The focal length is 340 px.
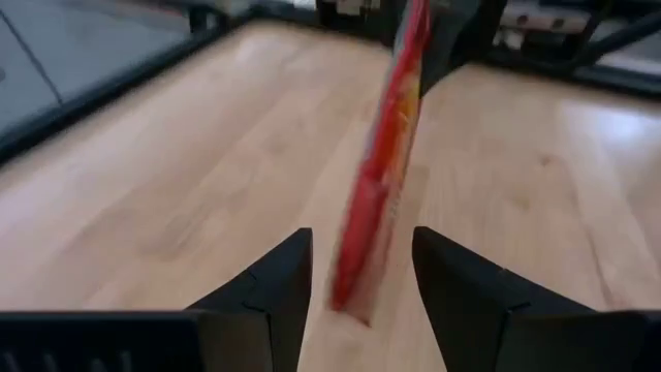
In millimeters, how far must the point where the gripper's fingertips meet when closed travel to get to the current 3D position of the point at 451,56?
144

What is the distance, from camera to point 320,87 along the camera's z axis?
43.3cm

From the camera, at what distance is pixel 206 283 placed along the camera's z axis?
22.4cm

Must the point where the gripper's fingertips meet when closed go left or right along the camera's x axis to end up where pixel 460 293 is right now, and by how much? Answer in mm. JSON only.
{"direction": "right", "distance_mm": 18}

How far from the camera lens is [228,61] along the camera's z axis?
0.47 m

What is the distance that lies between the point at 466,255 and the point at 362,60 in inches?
18.60

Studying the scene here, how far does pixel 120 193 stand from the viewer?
27.5 centimetres

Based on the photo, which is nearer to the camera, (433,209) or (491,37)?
(491,37)

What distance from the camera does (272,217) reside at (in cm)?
27.0

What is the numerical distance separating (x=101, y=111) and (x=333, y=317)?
13.06 inches

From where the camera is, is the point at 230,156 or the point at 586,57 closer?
the point at 230,156

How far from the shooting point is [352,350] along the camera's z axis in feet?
0.66

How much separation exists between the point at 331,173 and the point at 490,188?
15.1 centimetres

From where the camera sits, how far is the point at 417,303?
22.5cm

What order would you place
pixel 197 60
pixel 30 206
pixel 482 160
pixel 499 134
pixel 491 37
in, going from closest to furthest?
pixel 491 37 < pixel 30 206 < pixel 482 160 < pixel 499 134 < pixel 197 60

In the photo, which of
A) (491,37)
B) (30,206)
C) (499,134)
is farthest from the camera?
(499,134)

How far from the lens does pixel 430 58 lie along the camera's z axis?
0.18 metres

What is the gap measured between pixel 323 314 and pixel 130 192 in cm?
19.1

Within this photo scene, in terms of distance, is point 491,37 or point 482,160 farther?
point 482,160

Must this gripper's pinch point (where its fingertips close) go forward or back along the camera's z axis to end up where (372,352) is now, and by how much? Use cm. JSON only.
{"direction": "forward", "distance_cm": 9.1}

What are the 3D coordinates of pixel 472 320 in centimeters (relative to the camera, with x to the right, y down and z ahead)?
(2.9, 2.7, 6.9)

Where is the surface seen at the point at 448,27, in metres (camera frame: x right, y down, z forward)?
(0.065, -0.092, 0.188)

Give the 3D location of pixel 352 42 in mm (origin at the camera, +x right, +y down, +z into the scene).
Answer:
(32, -243, 553)

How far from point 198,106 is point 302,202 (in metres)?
0.19

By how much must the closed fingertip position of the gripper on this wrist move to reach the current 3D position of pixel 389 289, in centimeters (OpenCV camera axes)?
(2.9, 5.0, 12.2)

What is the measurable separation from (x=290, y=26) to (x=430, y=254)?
1.940ft

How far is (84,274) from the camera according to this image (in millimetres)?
221
